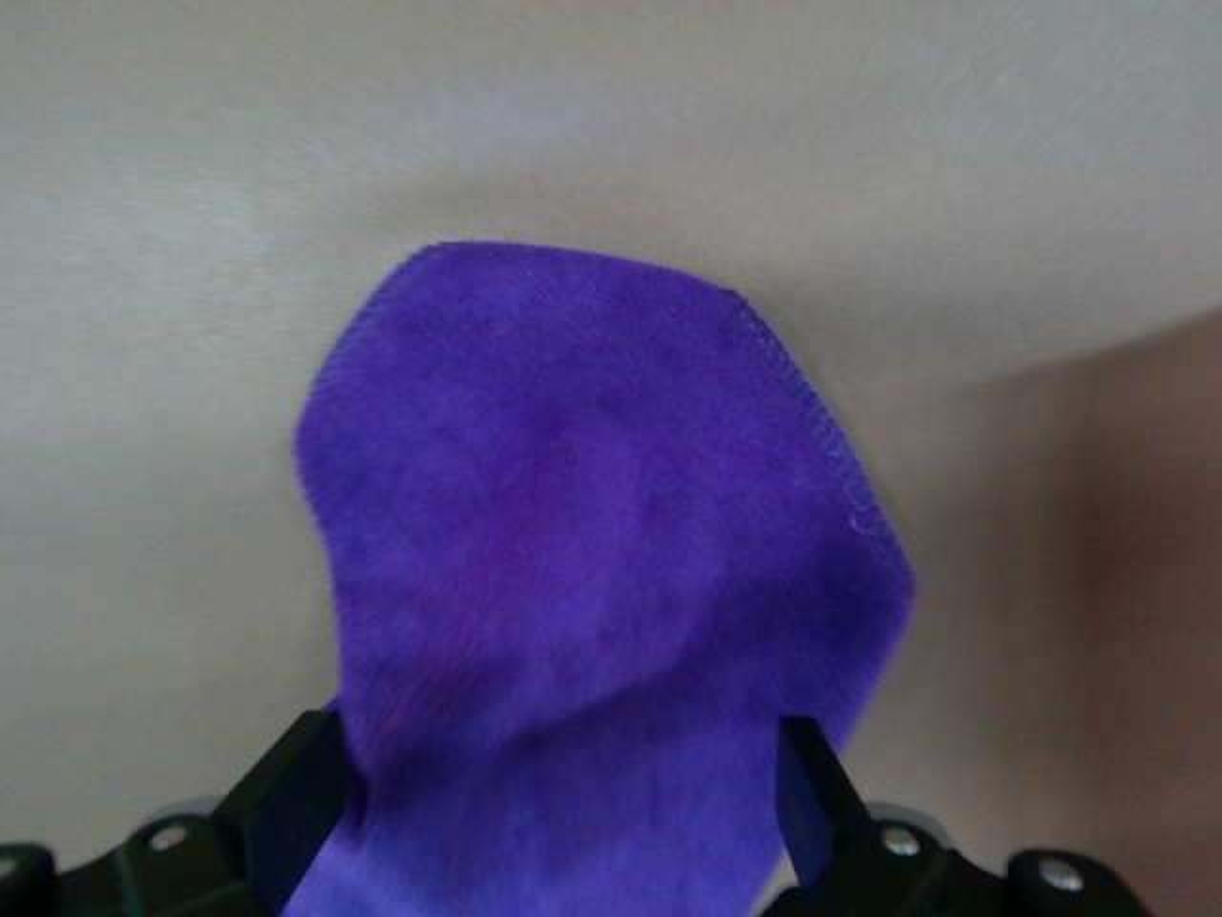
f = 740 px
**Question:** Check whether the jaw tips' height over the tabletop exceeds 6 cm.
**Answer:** No.

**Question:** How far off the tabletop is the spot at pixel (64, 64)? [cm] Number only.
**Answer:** 0.0

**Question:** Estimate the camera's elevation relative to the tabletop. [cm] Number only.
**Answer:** 17.3

